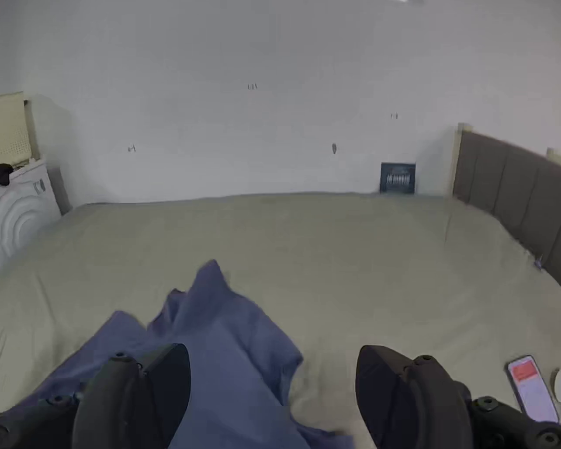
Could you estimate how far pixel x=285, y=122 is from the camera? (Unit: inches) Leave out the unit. 39.3
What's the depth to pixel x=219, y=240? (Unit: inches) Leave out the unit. 27.7
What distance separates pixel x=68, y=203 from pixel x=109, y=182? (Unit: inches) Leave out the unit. 17.6
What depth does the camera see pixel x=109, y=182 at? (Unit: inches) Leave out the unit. 45.1
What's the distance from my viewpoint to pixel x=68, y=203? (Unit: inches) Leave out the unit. 47.9
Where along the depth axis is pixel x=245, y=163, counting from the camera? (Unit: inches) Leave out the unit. 42.6
